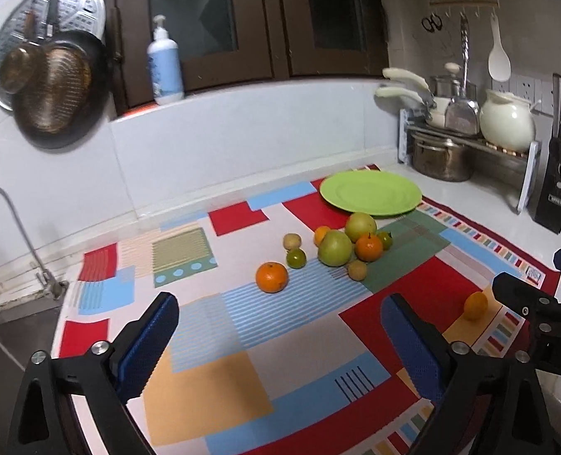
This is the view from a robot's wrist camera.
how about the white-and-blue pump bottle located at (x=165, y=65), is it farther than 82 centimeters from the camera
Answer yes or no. no
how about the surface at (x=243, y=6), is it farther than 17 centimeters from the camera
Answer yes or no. yes
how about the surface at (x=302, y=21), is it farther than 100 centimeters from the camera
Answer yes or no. no
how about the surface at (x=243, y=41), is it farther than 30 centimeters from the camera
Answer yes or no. yes
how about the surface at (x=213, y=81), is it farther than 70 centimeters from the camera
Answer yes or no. no
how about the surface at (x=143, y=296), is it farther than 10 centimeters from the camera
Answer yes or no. yes
